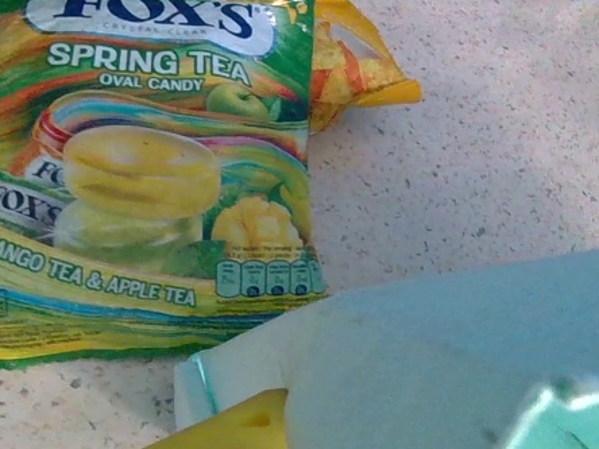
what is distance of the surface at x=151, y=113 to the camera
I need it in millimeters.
~181 mm.
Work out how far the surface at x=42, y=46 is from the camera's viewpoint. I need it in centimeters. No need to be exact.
~19 cm.
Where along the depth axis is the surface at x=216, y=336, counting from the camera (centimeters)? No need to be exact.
~18 cm.
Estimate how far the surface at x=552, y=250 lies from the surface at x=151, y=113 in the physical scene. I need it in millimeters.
~226 mm.
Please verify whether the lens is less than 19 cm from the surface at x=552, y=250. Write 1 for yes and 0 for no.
0
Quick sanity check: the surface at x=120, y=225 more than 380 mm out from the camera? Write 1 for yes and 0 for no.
0
